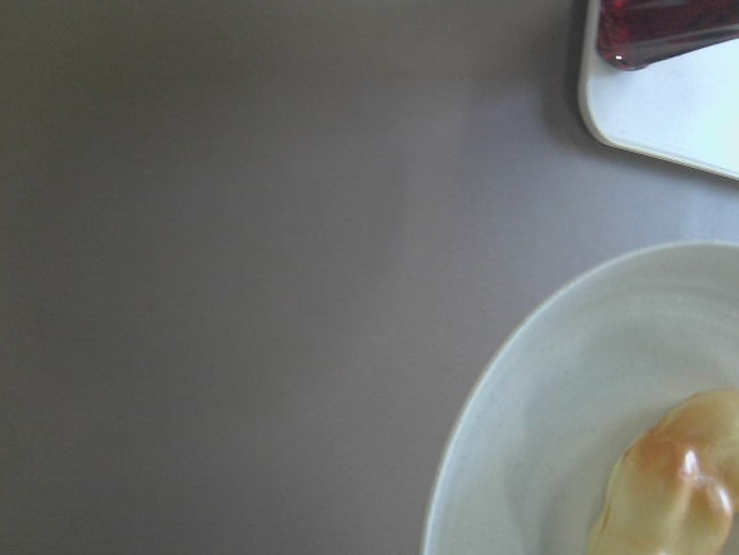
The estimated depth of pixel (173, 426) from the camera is 27.9 cm.
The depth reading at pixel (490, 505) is 16.8 cm.
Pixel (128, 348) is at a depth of 27.2 cm.
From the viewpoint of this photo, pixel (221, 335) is 29.0 cm away.
